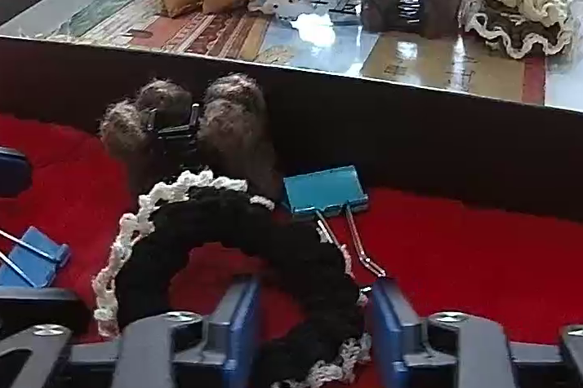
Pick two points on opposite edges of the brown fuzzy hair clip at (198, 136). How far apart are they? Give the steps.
Actual size ≈ 5.5 cm
Opposite edges: (100, 136), (269, 136)
Size in pixels = 269 - 100 = 169 px
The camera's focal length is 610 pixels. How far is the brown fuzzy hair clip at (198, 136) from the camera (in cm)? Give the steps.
Depth = focal length × actual size / size in pixels = 610 × 5.5 / 169 = 19.9 cm
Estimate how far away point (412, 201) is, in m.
0.21
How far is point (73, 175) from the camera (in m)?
0.22
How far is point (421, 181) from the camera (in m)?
0.21
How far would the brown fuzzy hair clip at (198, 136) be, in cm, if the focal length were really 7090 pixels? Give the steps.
Depth = focal length × actual size / size in pixels = 7090 × 5.5 / 169 = 230.7 cm
